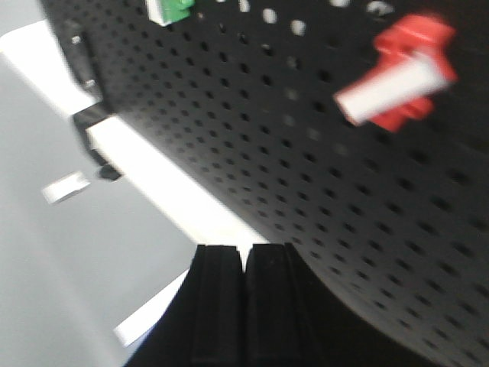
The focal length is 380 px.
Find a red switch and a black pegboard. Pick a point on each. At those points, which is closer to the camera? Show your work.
Red switch: pixel (413, 69), depth ≈ 13.2 cm
Black pegboard: pixel (383, 210), depth ≈ 18.7 cm
Comparison: 13.2 < 18.7
Closer to the camera: red switch
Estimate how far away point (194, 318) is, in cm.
7.7
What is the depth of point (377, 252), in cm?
20.5
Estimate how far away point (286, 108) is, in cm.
20.0
